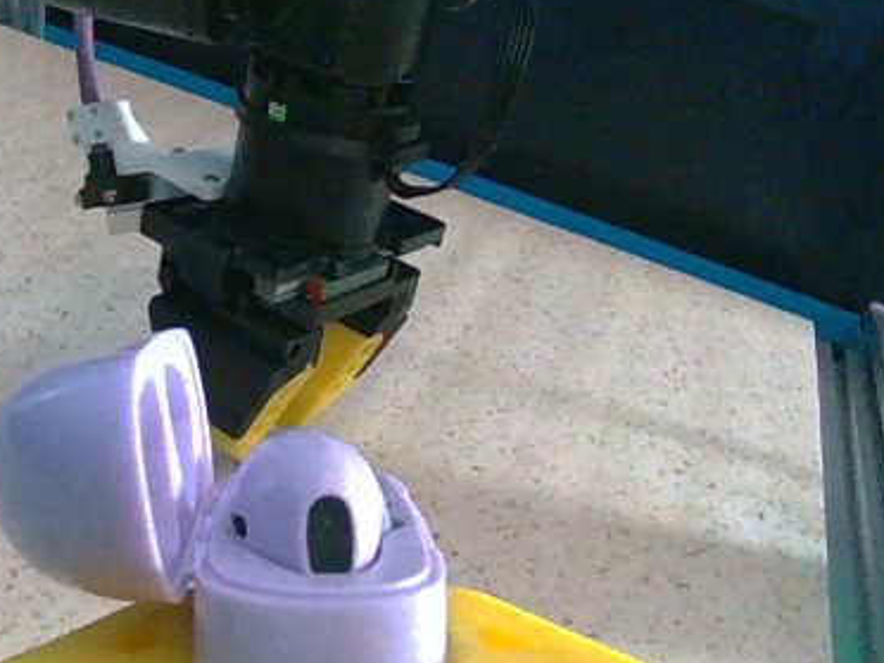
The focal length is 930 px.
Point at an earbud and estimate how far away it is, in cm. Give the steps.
Position in the image: (310, 502)
Edge pixels: (241, 468), (381, 539)
Size in pixels = √((381 − 241)² + (539 − 468)²) = 157 px
True size ≈ 1.3 cm
Distance from the camera = focal length × true size ÷ size in pixels = 930 × 1.3 ÷ 157 = 7.7 cm
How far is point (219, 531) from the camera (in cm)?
7.5
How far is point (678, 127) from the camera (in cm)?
64.4
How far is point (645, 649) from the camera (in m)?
0.336
